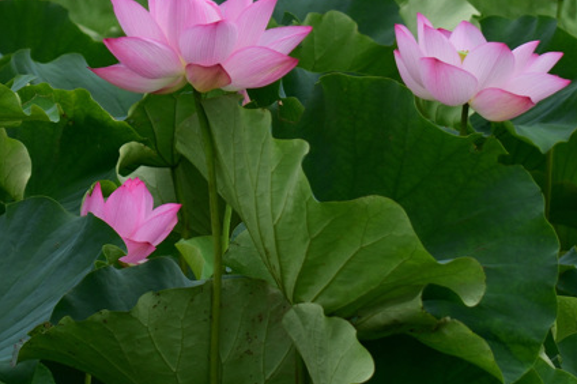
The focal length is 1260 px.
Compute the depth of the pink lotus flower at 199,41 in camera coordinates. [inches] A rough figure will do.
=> Approximately 55 inches.
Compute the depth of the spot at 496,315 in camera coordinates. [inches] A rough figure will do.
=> Approximately 55 inches.
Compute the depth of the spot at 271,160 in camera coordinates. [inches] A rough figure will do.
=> Approximately 55 inches.
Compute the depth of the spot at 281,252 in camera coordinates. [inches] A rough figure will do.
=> Approximately 55 inches.
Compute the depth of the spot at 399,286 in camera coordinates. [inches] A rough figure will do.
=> Approximately 55 inches.
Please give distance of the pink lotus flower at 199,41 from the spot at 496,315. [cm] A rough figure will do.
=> I'd say 45 centimeters.
